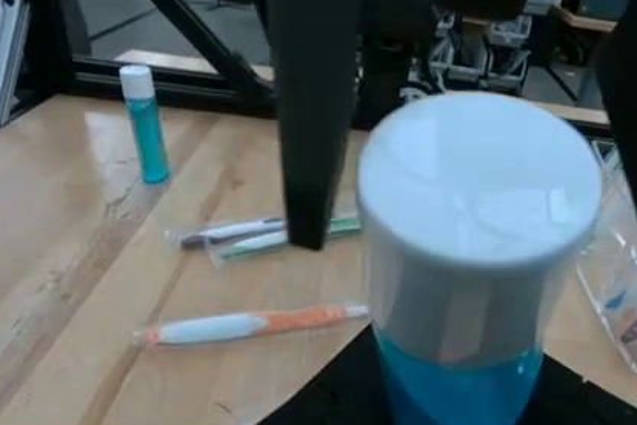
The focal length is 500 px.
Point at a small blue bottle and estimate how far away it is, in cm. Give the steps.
Position in the image: (136, 73)
Edges: (133, 65), (156, 182)
Span in the image = sqrt((156 - 133)**2 + (182 - 65)**2) = 119 px
True span ~ 9.3 cm
Distance = focal length * true span / span in the image = 500 * 9.3 / 119 = 39.1 cm
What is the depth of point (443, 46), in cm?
203.2
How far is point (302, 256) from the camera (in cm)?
36.4
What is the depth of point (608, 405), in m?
0.066
